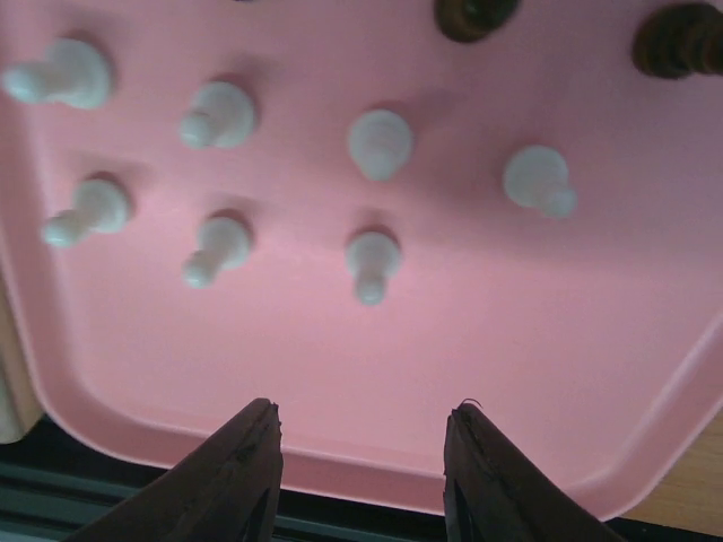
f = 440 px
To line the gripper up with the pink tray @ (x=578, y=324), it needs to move 0.07 metres right.
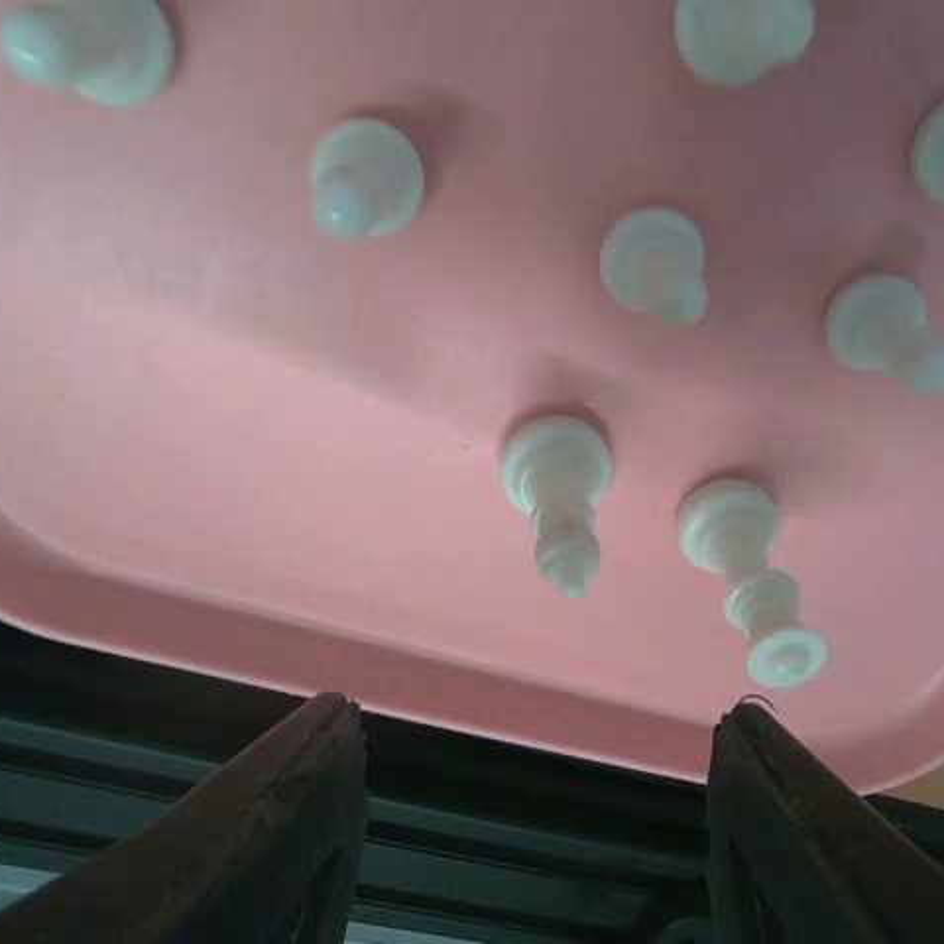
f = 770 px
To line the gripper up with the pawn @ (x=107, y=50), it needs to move 0.06 metres left.
